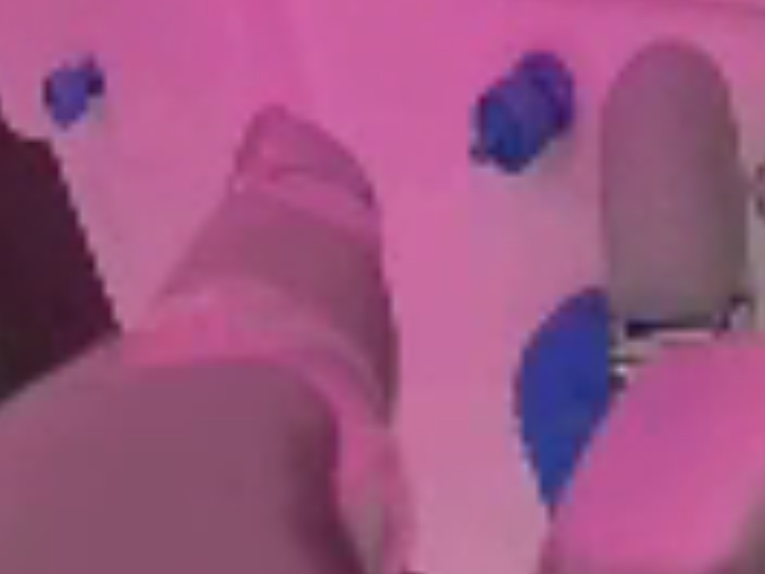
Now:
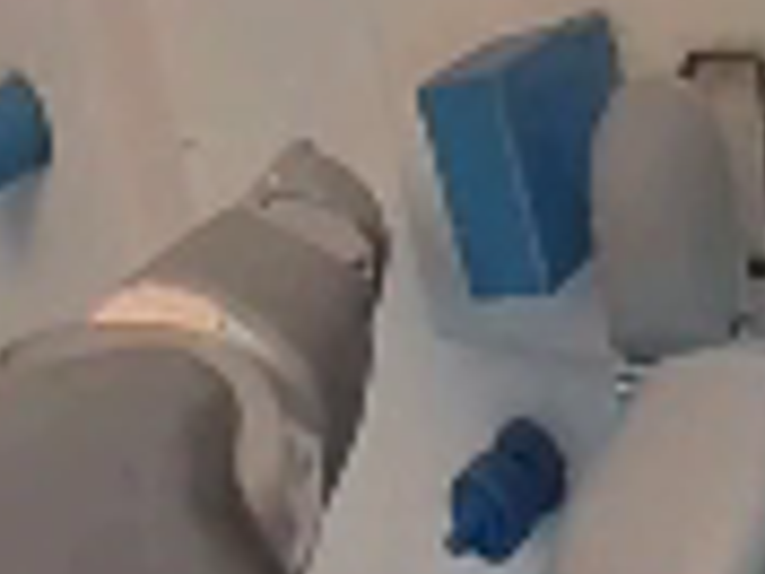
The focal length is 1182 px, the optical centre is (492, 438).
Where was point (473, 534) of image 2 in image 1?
[495, 145]
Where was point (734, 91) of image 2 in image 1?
out of view
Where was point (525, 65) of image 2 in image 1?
out of view
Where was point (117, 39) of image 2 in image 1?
out of view
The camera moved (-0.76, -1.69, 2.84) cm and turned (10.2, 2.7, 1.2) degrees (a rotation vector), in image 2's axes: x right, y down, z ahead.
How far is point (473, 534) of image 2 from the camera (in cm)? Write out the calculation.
Same point in image 1: (495, 145)
Lens distortion: too large to triangulate
Depth: about 18.3 cm
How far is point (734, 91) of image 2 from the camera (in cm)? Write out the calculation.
Same point in image 1: out of view, so can't triangulate
Depth: about 13.2 cm
